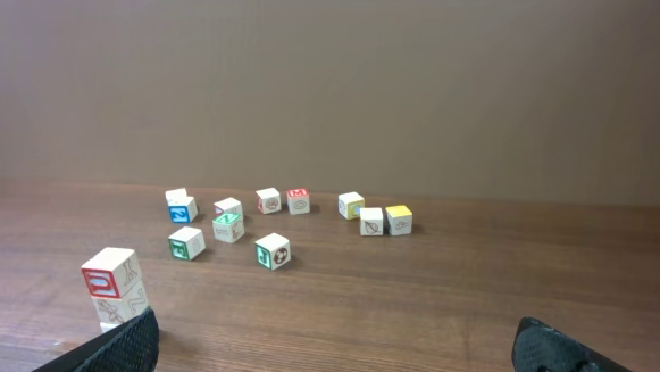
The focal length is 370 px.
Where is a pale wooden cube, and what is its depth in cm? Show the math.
Pixel: (273, 245)
Edge pixels: (267, 235), (280, 267)
Size in pixels = sqrt((280 - 267)^2 + (267 - 235)^2) = 35 px
Actual size ≈ 4.1 cm
Depth = focal length * actual size / size in pixels = 370 * 4.1 / 35 = 43.3 cm
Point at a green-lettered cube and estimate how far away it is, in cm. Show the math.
Pixel: (227, 223)
Edge pixels: (214, 228), (243, 228)
Size in pixels = 243 - 214 = 29 px
Actual size ≈ 3.9 cm
Depth = focal length * actual size / size in pixels = 370 * 3.9 / 29 = 49.8 cm
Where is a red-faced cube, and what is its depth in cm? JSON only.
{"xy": [110, 270], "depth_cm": 29.5}
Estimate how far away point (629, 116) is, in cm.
52.8
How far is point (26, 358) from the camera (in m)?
0.33
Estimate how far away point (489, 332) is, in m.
0.35
